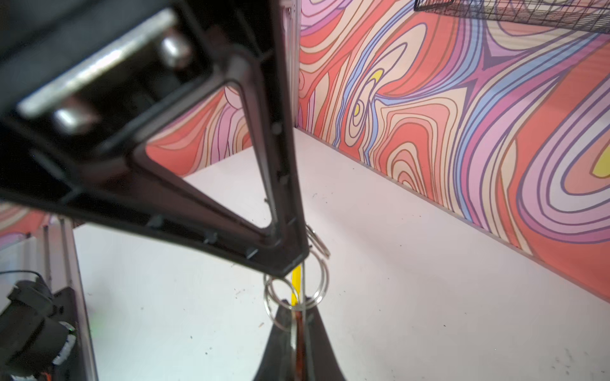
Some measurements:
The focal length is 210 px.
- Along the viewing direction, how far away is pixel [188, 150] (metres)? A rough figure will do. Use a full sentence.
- Pixel [188, 150] is at a depth of 0.66m.
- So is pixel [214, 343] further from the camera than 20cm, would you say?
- Yes
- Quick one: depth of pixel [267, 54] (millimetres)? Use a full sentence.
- Along the camera's viewing axis, pixel [267, 54] is 45mm out.
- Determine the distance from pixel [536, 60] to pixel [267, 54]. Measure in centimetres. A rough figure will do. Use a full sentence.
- The Euclidean distance from pixel [536, 60] to pixel [267, 54] measures 57cm.
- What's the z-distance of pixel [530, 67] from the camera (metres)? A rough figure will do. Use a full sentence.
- In camera coordinates, pixel [530, 67] has a depth of 0.38m.
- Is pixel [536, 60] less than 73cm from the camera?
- Yes
